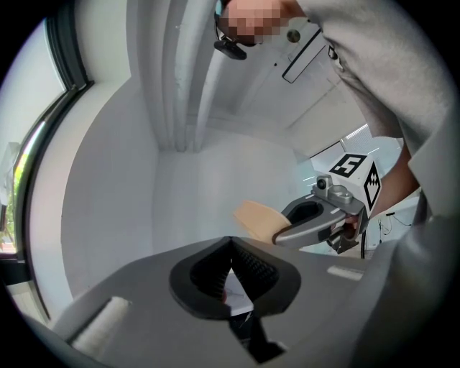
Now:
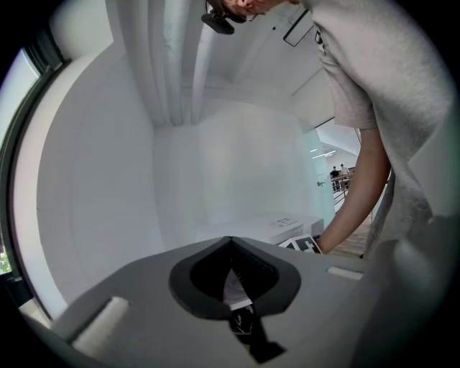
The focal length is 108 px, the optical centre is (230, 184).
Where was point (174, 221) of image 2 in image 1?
[166, 239]
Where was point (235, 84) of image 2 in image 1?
[237, 116]
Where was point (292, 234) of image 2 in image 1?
hidden
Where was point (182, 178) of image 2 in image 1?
[179, 200]
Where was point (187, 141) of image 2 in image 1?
[188, 166]
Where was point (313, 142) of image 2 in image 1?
[307, 171]
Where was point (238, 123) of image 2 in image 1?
[236, 154]
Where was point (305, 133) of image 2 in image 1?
[300, 163]
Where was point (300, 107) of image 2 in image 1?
[296, 138]
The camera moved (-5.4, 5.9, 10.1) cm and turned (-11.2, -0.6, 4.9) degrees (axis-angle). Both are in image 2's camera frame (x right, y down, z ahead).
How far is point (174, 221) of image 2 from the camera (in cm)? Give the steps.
Match in image 1: (166, 239)
Lens distortion: too large to triangulate
Depth ≈ 94.7 cm
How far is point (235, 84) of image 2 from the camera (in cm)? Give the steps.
Match in image 1: (237, 116)
Lens distortion: too large to triangulate
Depth ≈ 135.9 cm
